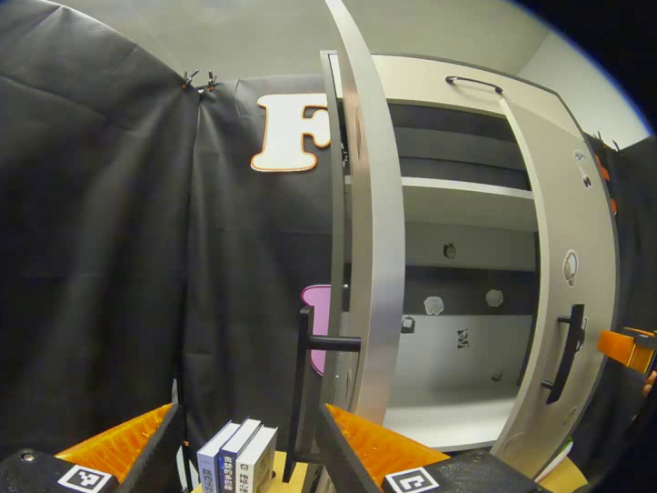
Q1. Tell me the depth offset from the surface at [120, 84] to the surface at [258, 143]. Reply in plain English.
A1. My estimate is 323 mm.

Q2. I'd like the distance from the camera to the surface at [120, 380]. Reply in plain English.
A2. Approximately 417 mm.

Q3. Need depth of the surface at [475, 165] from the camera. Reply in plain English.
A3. Estimated at 674 mm.

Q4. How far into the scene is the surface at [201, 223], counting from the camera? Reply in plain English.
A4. Around 709 mm.

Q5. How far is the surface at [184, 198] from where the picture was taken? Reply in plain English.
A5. 689 mm.

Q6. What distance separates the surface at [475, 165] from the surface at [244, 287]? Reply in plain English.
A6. Roughly 721 mm.

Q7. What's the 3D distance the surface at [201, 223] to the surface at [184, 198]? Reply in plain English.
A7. My estimate is 89 mm.

